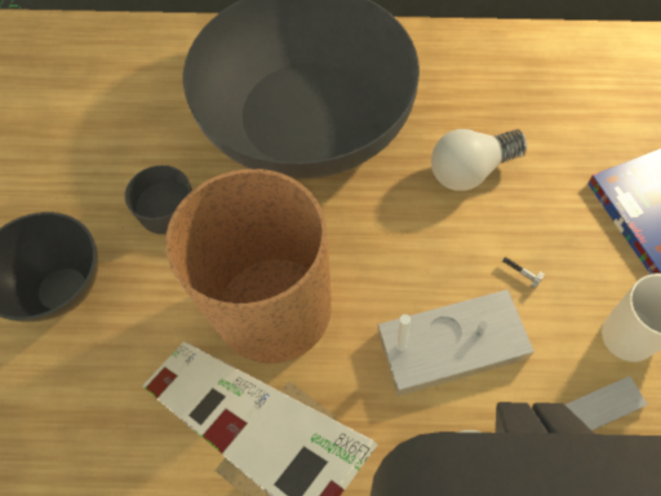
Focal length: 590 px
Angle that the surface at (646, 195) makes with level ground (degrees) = 0
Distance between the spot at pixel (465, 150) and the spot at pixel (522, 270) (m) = 0.110
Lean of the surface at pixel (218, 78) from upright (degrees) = 44
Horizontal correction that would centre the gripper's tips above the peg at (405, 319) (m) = 0.121
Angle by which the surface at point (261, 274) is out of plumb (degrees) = 90
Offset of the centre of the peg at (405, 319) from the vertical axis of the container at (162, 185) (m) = 0.244
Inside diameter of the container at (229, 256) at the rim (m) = 0.096
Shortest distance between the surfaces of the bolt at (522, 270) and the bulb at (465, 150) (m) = 0.067
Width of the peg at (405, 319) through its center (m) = 0.007
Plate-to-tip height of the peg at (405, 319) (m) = 0.056
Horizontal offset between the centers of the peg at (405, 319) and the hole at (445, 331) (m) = 0.037
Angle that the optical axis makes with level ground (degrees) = 61
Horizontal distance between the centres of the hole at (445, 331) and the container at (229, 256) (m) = 0.140
